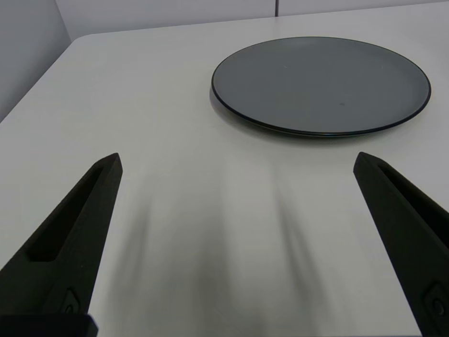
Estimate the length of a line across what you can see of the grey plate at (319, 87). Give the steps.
Real size ≈ 22.1 cm
Edges: (212, 86), (430, 86)
Apparent size = 430 − 212 = 218 px
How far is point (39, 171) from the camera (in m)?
0.290
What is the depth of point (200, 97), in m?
0.369
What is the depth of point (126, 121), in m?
0.343
